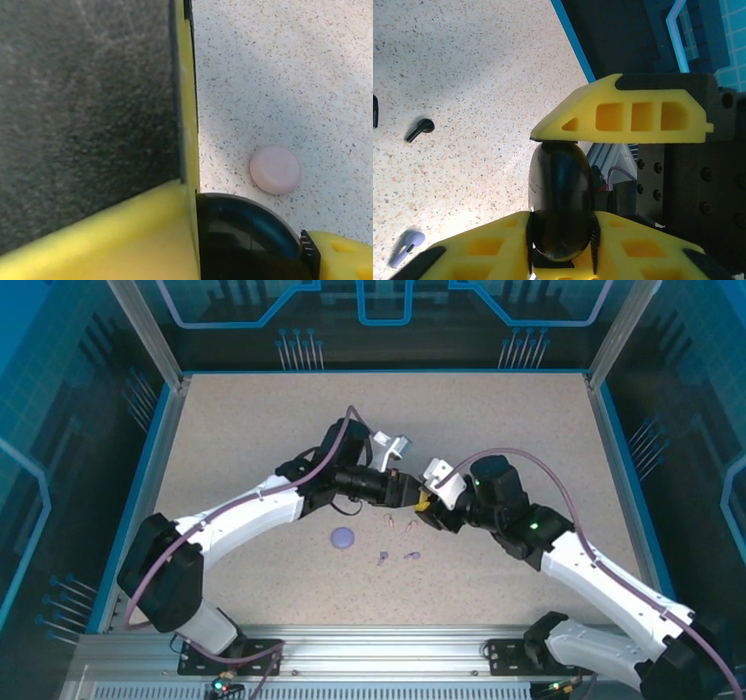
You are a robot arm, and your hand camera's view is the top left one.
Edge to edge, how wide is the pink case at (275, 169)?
0.048 meters
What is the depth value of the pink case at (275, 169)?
0.319 meters
